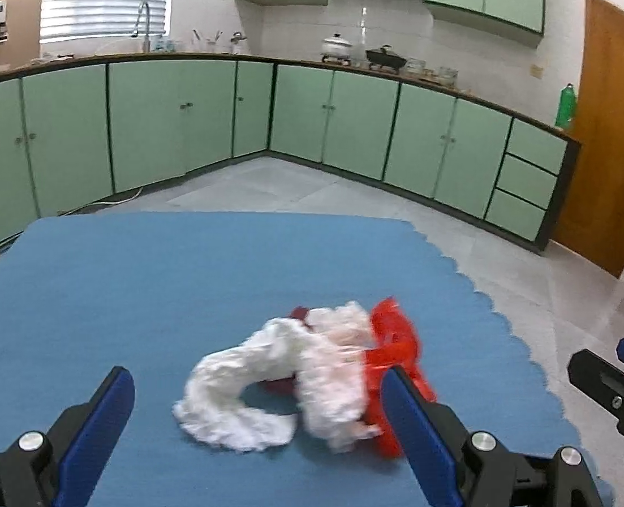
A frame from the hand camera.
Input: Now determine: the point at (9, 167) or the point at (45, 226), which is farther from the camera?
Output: The point at (9, 167)
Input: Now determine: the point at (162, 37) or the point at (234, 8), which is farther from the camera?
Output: The point at (234, 8)
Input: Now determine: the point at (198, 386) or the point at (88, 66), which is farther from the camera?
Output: The point at (88, 66)
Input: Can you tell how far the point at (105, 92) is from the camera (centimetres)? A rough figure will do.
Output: 127 cm
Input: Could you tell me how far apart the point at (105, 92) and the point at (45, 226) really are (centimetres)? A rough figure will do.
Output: 128 cm
